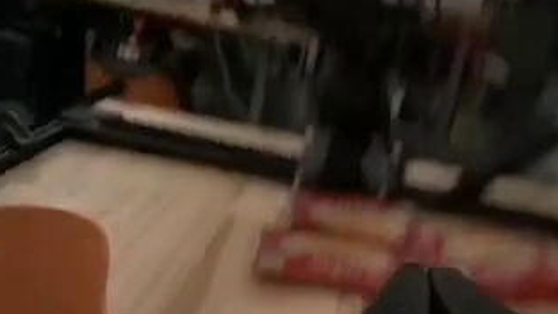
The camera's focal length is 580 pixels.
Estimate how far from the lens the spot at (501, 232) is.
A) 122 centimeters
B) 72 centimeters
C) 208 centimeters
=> B
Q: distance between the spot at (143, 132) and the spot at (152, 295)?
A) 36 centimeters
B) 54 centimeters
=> A
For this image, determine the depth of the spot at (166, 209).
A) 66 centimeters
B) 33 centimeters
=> A
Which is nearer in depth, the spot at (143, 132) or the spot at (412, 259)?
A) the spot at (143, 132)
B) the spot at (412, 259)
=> B
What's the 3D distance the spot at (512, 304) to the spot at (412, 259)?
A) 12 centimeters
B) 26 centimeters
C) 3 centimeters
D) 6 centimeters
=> A
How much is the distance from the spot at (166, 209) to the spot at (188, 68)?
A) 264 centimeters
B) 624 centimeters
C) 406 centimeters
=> A
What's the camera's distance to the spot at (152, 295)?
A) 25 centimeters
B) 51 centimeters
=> B
